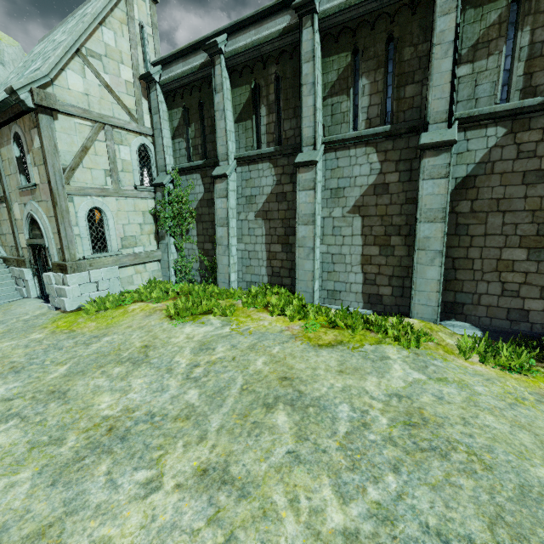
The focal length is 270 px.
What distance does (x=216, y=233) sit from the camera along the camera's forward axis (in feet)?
37.2

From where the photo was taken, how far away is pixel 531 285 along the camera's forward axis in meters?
6.91

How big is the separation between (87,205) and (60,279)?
9.73 feet

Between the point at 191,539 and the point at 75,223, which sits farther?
the point at 75,223

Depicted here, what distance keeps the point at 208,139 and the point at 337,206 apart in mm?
6496

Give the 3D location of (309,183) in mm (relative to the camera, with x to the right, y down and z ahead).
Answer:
(1256, -2949, 9031)

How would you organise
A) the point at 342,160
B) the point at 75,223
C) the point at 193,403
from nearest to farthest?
the point at 193,403, the point at 342,160, the point at 75,223

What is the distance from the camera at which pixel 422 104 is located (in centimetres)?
769

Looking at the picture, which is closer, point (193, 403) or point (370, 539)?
point (370, 539)

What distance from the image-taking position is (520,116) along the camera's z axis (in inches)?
264

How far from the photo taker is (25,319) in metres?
9.95

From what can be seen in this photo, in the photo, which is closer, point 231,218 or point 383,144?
point 383,144

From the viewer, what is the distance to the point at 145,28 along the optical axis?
478 inches

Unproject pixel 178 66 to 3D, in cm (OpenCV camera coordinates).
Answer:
(-400, -875, 1159)

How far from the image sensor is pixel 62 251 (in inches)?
395

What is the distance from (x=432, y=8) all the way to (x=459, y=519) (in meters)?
10.7

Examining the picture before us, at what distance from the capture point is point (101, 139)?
10.9 metres

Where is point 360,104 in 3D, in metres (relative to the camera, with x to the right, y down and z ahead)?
(2.76, -5.20, 8.46)

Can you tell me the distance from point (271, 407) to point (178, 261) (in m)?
10.3

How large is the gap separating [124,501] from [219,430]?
1.33 m

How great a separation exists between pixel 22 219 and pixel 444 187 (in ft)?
51.6

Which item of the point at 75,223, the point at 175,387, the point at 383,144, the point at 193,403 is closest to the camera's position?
the point at 193,403

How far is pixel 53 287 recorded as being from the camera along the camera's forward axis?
10.1m
